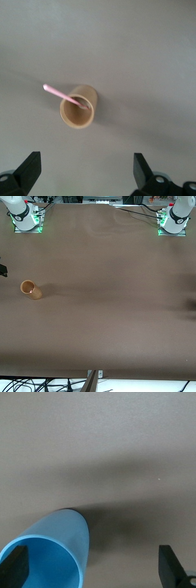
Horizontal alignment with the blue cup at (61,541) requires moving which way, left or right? Left
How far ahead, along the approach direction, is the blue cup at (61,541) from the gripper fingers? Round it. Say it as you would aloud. One inch
